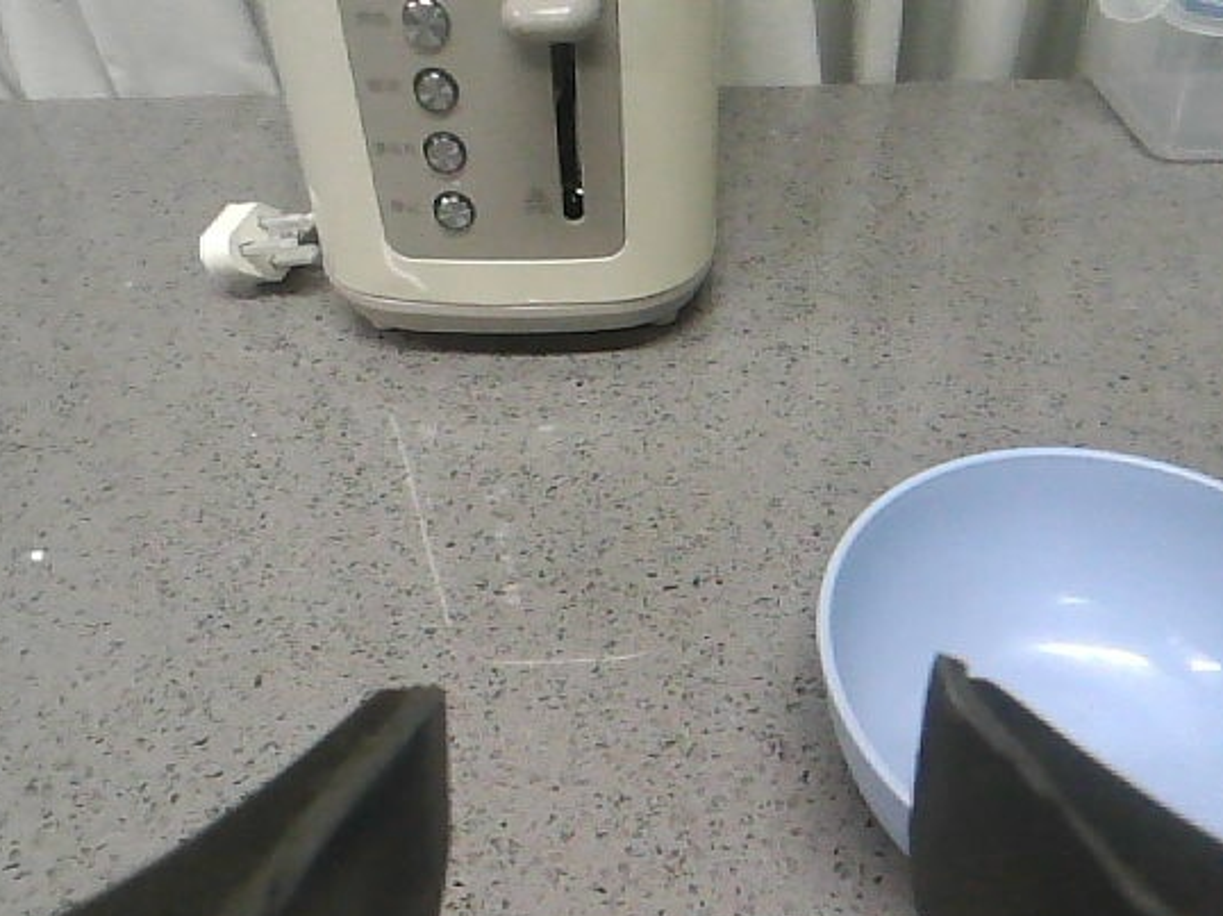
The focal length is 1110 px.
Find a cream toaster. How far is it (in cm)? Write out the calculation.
Pixel: (510, 153)
Opposite edges: (303, 165), (714, 165)
Apparent size = 714 - 303 = 411 px
Real size ≈ 14.0 cm
Distance = focal length · real size / apparent size = 1110 · 14.0 / 411 = 37.8 cm
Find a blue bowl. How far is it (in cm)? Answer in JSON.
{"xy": [1178, 623], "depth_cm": 29.6}
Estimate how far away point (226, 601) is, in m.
0.332
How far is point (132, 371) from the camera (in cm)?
41.7
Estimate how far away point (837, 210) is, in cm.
50.6
